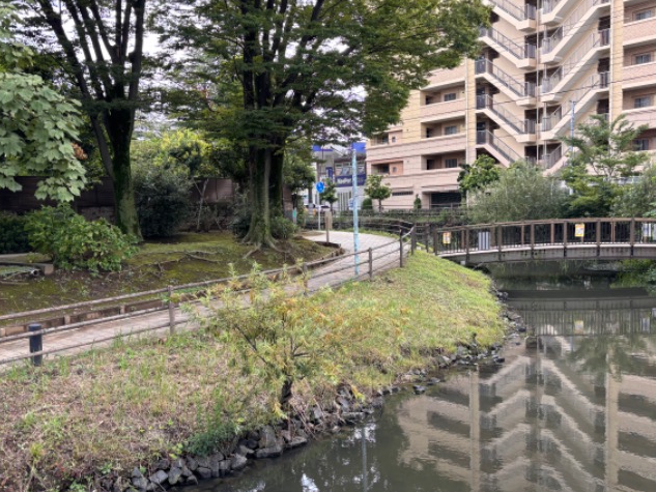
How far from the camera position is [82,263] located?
1330 centimetres

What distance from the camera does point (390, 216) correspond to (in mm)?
39741

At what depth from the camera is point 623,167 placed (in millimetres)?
28558

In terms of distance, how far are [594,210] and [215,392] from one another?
23822 millimetres

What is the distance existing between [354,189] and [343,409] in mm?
6873

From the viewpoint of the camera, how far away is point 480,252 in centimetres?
2415

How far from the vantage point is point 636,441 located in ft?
30.3

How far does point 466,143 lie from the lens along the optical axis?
44.0m

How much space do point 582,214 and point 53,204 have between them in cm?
2209

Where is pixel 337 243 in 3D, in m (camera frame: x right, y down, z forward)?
(0.37, -0.07, 24.08)

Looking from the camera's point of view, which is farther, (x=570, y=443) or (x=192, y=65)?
(x=192, y=65)

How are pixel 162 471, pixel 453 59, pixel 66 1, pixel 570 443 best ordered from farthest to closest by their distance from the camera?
1. pixel 453 59
2. pixel 66 1
3. pixel 570 443
4. pixel 162 471

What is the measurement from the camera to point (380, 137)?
21.2 metres

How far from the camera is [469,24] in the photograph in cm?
1752

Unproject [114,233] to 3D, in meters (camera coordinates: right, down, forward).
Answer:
(-4.92, -0.28, 14.02)

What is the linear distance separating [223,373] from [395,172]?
42.5 m

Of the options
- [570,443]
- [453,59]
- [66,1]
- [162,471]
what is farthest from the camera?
[453,59]

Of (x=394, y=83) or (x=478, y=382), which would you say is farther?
(x=394, y=83)

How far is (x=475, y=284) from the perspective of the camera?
68.8 ft

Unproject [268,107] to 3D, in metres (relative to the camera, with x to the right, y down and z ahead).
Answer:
(-1.56, -3.67, 16.25)

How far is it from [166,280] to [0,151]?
17.1ft

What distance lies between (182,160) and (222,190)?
7.12 feet

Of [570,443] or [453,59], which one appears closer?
[570,443]
